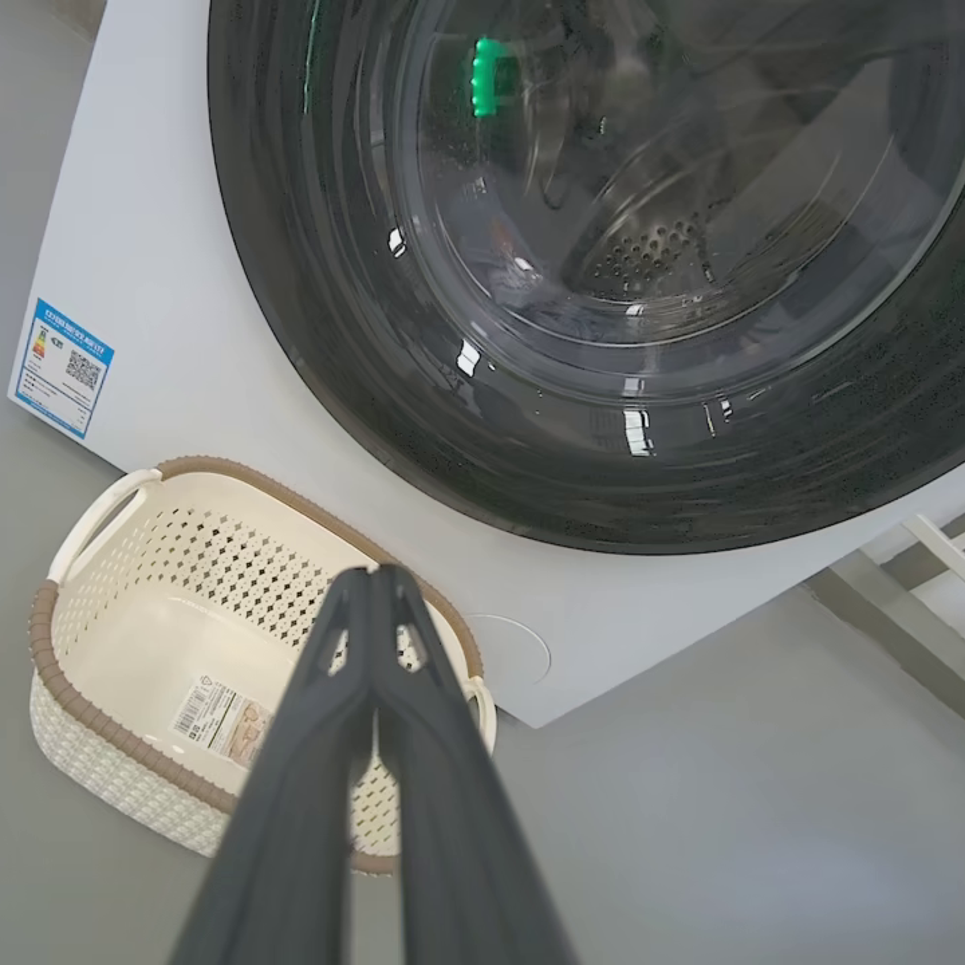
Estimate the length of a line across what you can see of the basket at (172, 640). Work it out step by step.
True span ≈ 22.5 cm
Endpoints: (83, 786), (271, 481)
Span in the image = sqrt((271 - 83)^2 + (786 - 481)^2) = 358 px
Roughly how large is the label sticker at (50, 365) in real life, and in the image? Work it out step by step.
True span ≈ 6.7 cm
Endpoints: (23, 356), (101, 383)
Span in the image = sqrt((101 - 23)^2 + (383 - 356)^2) = 83 px
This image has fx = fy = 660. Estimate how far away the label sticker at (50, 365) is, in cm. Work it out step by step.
Depth = focal length * true span / span in the image = 660 * 6.7 / 83 = 53.3 cm
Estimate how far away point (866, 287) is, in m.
0.340
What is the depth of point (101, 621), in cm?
48.2
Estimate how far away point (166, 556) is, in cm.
51.1
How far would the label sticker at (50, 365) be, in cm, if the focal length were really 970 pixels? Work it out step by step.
Depth = focal length * true span / span in the image = 970 * 6.7 / 83 = 78.3 cm
